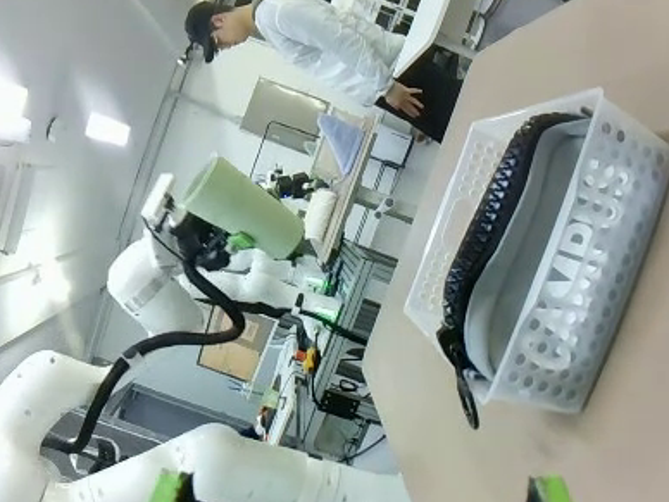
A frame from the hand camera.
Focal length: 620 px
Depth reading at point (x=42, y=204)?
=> 3477 millimeters
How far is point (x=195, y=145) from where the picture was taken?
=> 5317 millimeters
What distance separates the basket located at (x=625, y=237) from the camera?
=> 375 millimeters
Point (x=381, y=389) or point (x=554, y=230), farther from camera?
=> point (x=381, y=389)
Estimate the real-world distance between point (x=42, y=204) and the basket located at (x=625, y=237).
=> 3670 millimeters
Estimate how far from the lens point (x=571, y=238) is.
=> 374 millimeters
